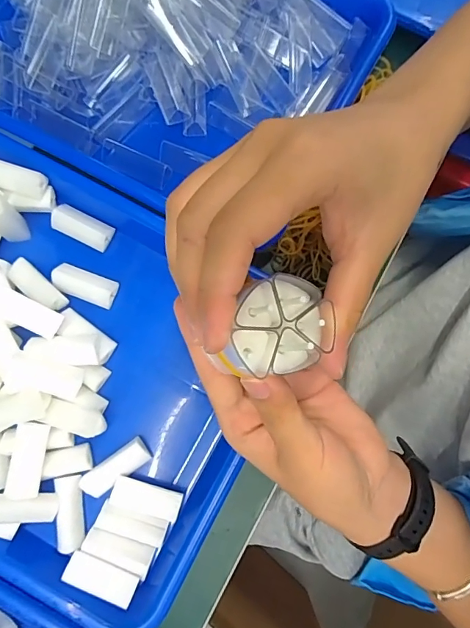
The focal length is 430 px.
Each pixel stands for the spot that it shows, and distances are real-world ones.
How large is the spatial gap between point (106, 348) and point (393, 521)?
20.9cm

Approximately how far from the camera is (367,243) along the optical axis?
17.2cm

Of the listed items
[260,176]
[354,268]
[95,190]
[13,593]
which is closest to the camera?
[260,176]

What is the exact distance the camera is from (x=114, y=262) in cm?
32.9

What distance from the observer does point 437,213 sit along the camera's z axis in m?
0.353

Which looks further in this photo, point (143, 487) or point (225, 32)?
point (225, 32)

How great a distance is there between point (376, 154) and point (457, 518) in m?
0.229

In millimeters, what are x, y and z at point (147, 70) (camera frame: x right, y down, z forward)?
(-68, -191, 337)

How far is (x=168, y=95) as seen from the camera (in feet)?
1.124

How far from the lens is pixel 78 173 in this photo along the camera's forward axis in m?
0.320

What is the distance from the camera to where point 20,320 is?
0.285 meters

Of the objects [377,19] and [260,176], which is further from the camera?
[377,19]

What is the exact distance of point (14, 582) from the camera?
10.41 inches

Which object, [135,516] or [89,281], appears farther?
[89,281]

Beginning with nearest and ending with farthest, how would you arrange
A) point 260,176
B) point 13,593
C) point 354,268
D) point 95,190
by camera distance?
point 260,176
point 354,268
point 13,593
point 95,190

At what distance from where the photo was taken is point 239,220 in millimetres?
145

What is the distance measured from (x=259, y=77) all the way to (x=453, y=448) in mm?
336

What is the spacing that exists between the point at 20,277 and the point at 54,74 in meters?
0.165

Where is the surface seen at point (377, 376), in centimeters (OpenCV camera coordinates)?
(13.4, 5.8, 40.6)

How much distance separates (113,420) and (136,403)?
0.065 ft

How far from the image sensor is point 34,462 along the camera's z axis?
293mm

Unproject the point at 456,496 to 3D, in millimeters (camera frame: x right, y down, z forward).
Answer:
(147, 121, 286)
